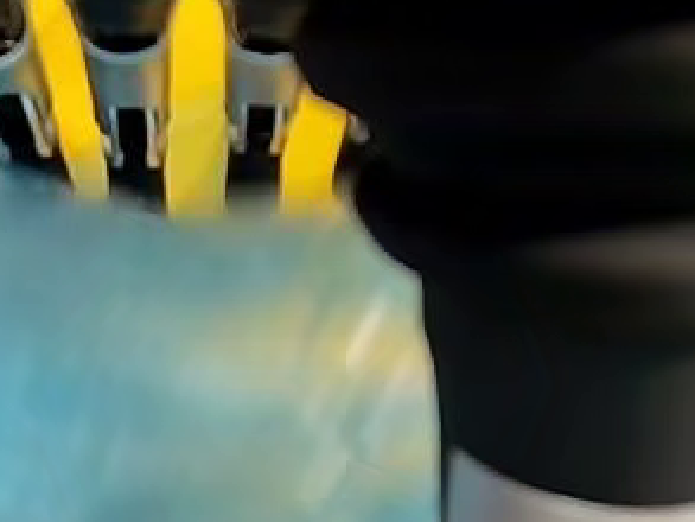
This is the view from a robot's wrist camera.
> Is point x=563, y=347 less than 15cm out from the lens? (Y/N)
Y.
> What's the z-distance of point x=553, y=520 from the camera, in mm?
About 76mm.
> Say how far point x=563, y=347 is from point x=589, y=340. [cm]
About 0.2cm.
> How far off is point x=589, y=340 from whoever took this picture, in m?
About 0.066m.
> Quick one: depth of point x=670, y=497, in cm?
About 7.4cm.
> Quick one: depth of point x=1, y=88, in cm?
About 11.4cm.
